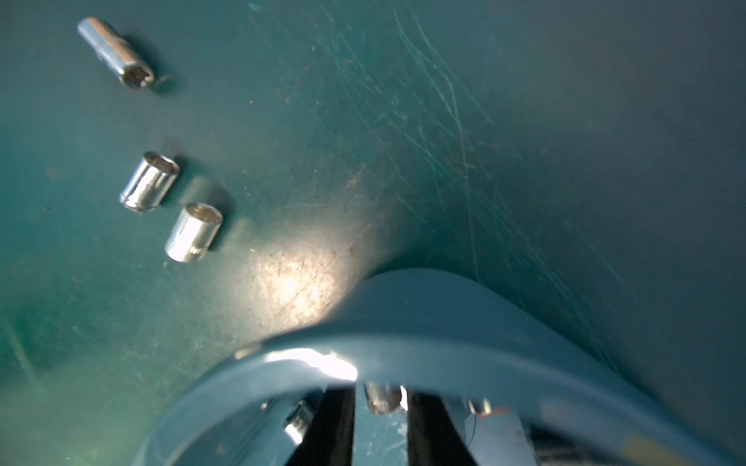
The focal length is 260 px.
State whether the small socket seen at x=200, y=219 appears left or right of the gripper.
Left.
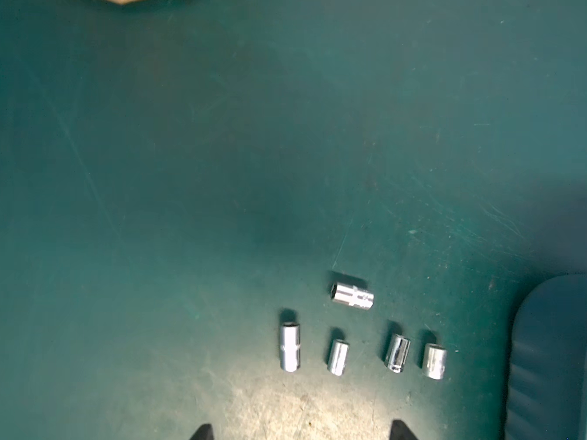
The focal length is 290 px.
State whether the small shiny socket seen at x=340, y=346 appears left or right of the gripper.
Right.
